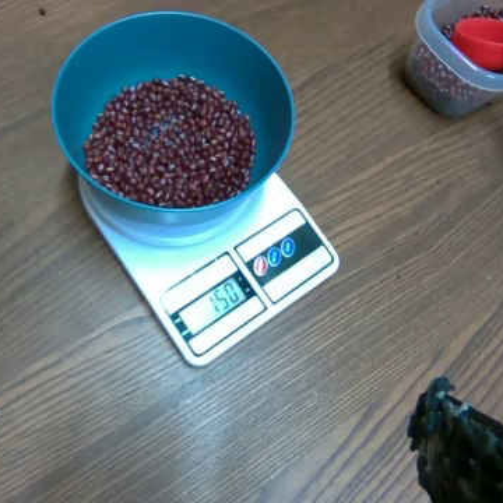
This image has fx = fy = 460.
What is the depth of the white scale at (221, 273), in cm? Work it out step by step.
Real size ≈ 15.0 cm
Edge pixels: (133, 278), (280, 180)
Size in pixels = √((280 - 133)² + (278 - 180)²) = 177 px
Depth = focal length × real size / size in pixels = 460 × 15.0 / 177 = 39.0 cm
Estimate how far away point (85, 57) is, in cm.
32.5
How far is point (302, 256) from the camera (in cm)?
37.1
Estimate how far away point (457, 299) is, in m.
0.39
